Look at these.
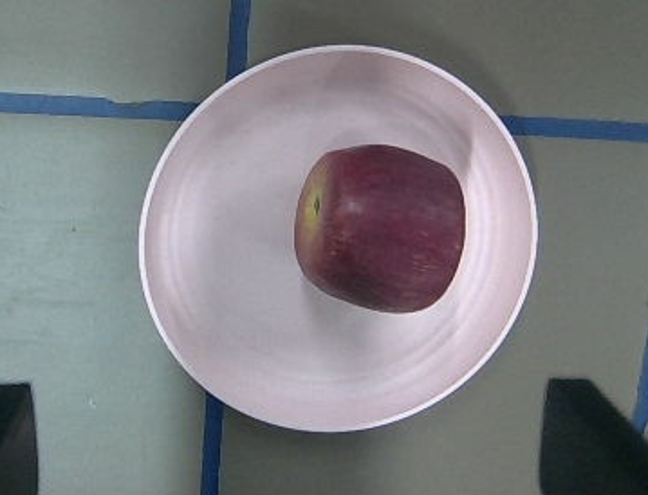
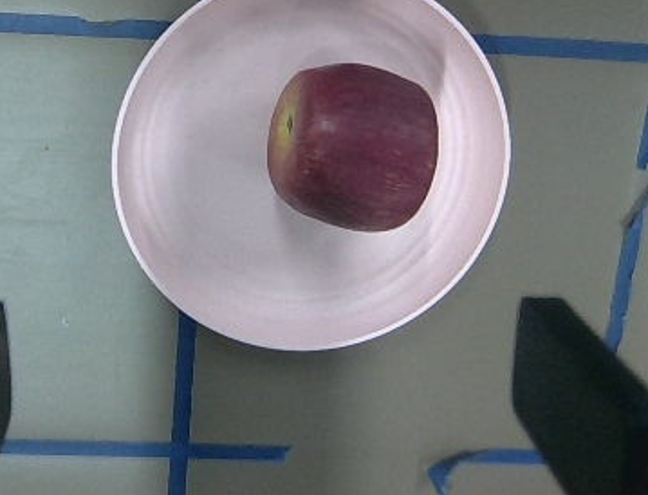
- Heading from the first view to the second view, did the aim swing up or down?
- Down
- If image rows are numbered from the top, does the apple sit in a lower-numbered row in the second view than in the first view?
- Yes
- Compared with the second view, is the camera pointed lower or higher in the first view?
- Higher
